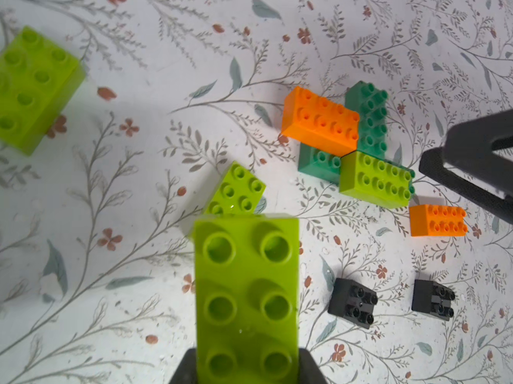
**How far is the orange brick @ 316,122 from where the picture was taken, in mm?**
I'd say 203 millimetres.

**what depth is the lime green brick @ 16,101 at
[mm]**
That's 142 millimetres.

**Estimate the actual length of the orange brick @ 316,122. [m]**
Maybe 0.067 metres.

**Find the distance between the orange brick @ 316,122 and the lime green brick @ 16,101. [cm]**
19.1 centimetres

